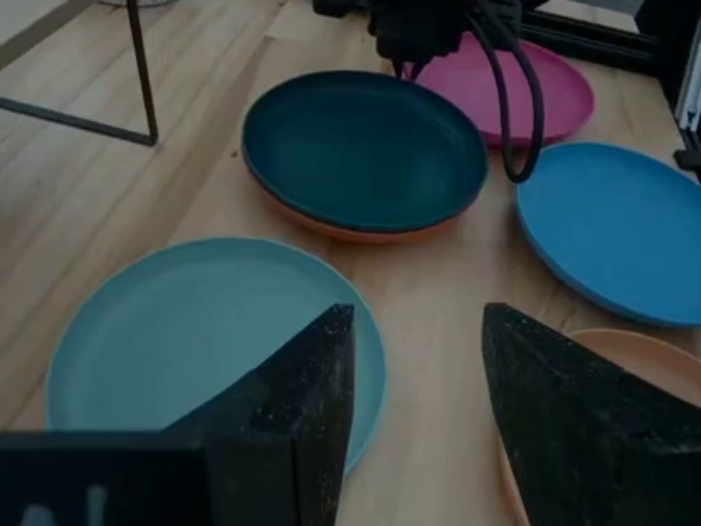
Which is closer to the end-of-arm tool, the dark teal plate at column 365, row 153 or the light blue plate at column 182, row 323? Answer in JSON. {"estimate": "light blue plate"}
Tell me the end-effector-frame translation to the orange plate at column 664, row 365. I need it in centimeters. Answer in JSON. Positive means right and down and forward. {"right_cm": 19.2, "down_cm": 15.8, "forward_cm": 23.1}
